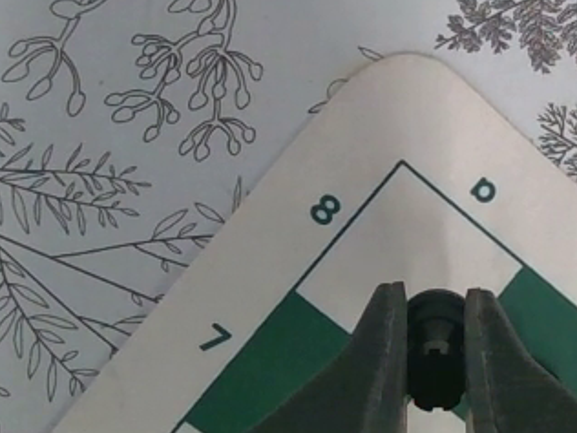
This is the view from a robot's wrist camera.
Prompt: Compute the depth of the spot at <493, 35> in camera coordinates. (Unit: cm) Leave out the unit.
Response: 16.9

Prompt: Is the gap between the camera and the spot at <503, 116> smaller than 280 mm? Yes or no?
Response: yes

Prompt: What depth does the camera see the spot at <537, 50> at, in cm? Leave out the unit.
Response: 16.9

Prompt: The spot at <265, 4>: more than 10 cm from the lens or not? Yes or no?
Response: yes

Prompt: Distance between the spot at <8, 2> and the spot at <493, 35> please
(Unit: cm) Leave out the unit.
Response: 10.1

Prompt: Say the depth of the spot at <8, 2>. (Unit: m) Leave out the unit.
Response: 0.174

